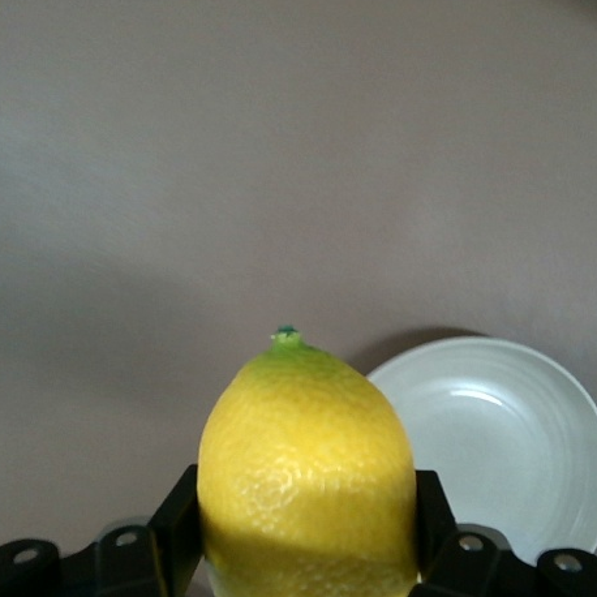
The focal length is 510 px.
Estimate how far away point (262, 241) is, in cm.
31.1
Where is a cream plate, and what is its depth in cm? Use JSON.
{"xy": [512, 436], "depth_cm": 33.2}
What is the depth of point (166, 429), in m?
0.318
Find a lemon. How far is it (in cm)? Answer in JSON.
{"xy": [306, 475], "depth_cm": 12.3}
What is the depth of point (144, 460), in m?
0.319
